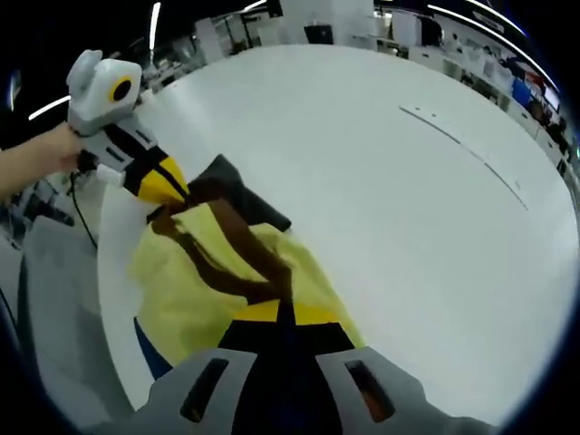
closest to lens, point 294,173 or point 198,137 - Point 294,173.
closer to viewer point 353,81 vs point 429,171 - Point 429,171.
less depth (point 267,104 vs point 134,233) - Point 134,233.
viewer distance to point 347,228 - 6.2 inches.
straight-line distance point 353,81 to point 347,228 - 15.4 inches.
